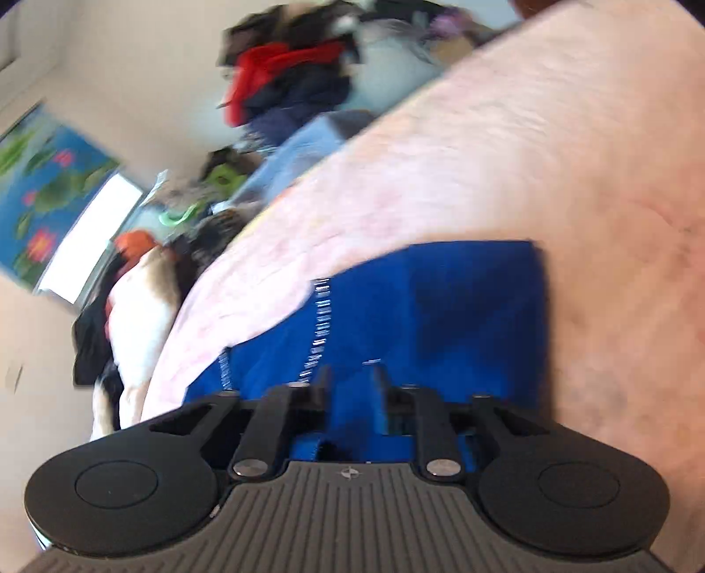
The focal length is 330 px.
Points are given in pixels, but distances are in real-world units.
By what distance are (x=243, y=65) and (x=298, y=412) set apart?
1580 millimetres

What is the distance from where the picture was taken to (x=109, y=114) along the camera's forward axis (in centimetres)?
189.0

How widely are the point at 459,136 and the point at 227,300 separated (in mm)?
378

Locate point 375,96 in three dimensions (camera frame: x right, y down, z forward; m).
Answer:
(0.128, -0.947, 1.355)

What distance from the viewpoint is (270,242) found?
1.470 feet

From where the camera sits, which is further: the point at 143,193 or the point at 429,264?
the point at 143,193

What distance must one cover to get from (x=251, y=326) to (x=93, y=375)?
94.5 centimetres

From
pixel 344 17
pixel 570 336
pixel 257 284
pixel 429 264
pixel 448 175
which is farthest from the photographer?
pixel 344 17

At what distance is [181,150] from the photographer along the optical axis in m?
2.396

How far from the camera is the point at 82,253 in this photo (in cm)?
167.3

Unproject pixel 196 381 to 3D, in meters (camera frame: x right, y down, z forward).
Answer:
(-0.199, 0.112, 0.385)

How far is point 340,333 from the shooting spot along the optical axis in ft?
0.764

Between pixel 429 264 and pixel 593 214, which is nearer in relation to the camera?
pixel 593 214

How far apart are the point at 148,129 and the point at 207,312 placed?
2.691m

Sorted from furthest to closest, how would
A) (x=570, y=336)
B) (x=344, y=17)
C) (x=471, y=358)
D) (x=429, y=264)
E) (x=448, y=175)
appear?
(x=344, y=17) → (x=448, y=175) → (x=429, y=264) → (x=471, y=358) → (x=570, y=336)

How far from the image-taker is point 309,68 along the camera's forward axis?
3.955ft

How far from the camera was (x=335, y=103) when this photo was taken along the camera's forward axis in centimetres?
134.7

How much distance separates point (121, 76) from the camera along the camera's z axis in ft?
5.590

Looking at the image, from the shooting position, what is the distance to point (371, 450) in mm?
155

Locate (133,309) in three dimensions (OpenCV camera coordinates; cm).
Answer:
(-51.7, 3.5, 66.6)

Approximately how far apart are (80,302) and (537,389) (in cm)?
235.8

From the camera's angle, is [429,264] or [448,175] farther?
[448,175]

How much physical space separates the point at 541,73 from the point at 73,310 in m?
2.388
